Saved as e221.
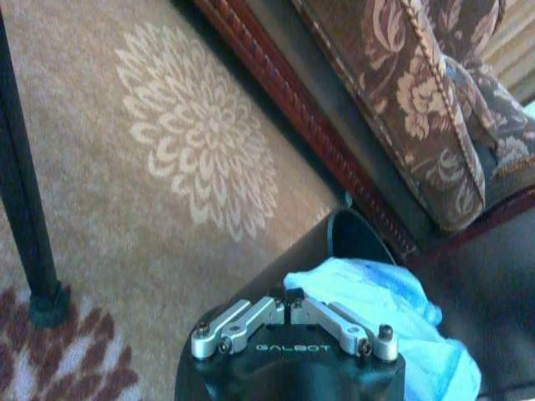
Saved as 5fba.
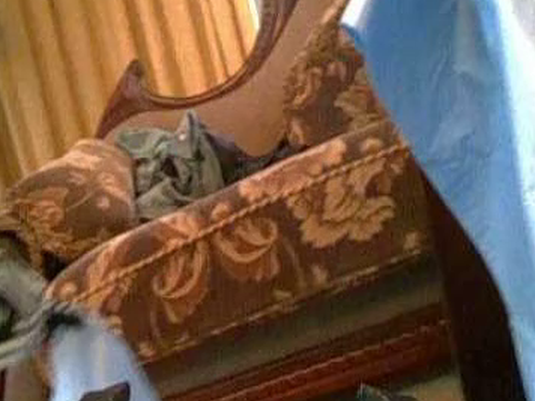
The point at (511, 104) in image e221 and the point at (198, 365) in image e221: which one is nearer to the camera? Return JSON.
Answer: {"value": "point at (198, 365) in image e221"}
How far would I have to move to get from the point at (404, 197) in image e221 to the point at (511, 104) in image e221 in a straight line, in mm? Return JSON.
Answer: {"value_mm": 663}
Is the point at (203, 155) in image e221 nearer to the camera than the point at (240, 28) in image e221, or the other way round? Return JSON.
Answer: {"value": "point at (203, 155) in image e221"}
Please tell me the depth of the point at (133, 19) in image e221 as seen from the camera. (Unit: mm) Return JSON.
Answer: {"value_mm": 563}
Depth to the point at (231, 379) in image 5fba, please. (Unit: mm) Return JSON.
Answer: {"value_mm": 1115}
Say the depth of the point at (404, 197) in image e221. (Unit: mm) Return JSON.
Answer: {"value_mm": 1029}
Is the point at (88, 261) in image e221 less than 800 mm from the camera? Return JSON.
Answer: {"value": true}
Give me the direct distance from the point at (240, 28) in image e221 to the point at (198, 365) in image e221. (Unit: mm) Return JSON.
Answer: {"value_mm": 675}
